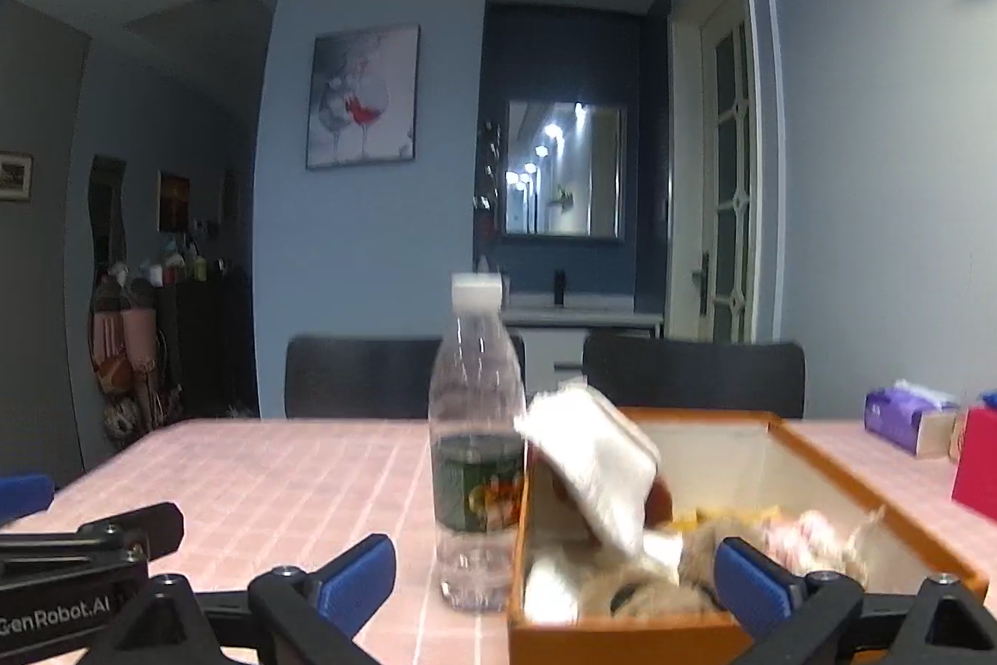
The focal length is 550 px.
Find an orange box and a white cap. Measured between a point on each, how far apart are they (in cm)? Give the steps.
Orange box: at (721, 458), depth ≈ 47.5 cm
White cap: at (478, 293), depth ≈ 32.7 cm
Gap in the image plane ≈ 22.5 cm
Depth gap = 47.5 - 32.7 = 14.8 cm
Distance = sqrt(gap in the image plane^2 + depth gap^2) = sqrt(22.5^2 + 14.8^2) = 26.9 cm
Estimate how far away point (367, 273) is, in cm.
200.0
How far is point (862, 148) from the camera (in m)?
0.915
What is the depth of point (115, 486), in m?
0.502
